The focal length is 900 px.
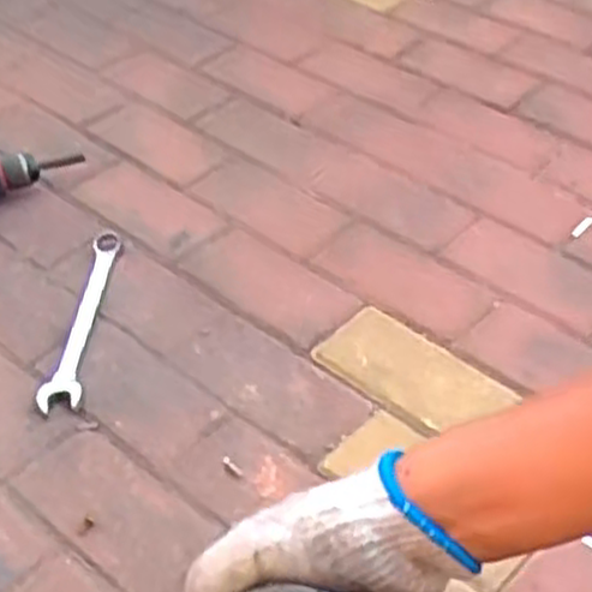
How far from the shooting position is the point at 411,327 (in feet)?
3.032

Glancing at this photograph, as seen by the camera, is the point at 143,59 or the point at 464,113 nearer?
the point at 464,113

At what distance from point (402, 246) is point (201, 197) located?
0.255 m

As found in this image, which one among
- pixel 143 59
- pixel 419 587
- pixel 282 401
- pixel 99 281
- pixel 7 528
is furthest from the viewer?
pixel 143 59

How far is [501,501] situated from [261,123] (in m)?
0.934

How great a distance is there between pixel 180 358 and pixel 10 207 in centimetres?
34.8

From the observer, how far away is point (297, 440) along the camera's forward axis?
827 millimetres

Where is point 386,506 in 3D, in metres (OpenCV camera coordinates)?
(0.040, 0.093, 0.392)

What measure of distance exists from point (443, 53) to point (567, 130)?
237 millimetres

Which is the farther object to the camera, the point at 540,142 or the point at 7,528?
the point at 540,142

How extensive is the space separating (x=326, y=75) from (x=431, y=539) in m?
1.010

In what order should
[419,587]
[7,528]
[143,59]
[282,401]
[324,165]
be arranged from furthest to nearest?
[143,59] > [324,165] > [282,401] > [7,528] > [419,587]

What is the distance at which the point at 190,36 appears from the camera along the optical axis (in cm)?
139.1

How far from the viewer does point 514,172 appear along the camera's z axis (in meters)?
1.108

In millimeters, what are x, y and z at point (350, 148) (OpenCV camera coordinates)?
(68, -182, 1157)

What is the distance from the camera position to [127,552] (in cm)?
75.0

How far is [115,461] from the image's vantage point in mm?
823

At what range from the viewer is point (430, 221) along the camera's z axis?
1.038 metres

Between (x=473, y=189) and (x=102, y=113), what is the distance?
54.1 centimetres

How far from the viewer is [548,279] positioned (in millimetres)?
957

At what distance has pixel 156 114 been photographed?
127.2cm

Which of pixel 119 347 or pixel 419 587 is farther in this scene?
pixel 119 347

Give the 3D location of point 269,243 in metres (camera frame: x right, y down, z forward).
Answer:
(-0.029, -0.058, 1.043)
